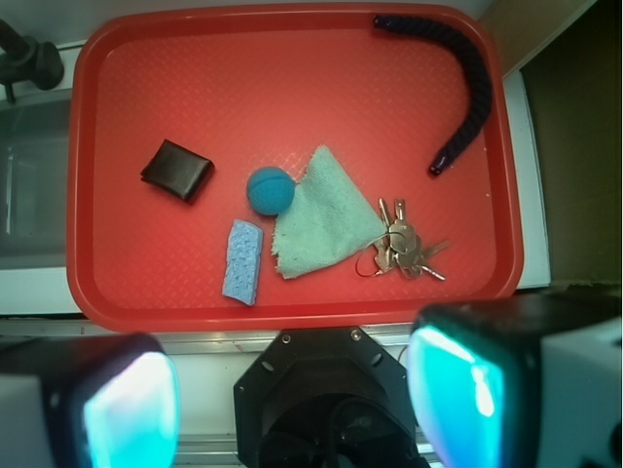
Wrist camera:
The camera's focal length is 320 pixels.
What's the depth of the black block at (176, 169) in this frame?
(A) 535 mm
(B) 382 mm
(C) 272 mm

C

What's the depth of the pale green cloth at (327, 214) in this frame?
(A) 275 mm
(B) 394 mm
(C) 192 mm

A

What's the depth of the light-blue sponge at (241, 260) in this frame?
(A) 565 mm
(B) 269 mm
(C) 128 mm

B

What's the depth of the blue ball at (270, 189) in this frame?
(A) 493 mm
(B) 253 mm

B

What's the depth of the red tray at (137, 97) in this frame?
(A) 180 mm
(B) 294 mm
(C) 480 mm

B

